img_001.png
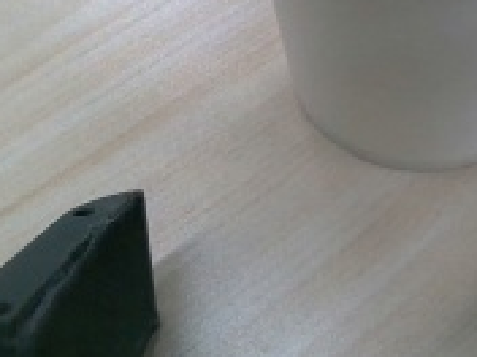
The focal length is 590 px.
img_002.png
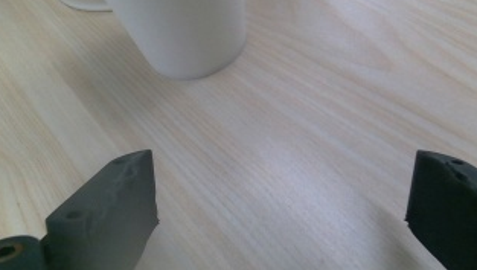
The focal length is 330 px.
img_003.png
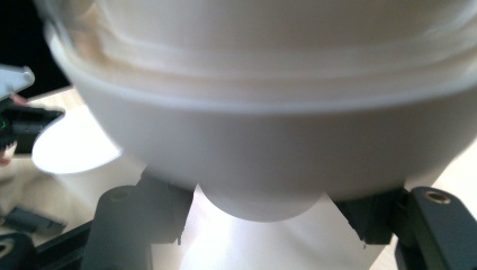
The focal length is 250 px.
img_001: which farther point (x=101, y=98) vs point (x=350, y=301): point (x=101, y=98)
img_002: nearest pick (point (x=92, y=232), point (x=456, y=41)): point (x=92, y=232)
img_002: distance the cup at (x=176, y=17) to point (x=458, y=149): 12.4 cm
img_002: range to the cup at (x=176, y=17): 13.7 cm
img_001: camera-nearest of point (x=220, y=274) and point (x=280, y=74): point (x=220, y=274)
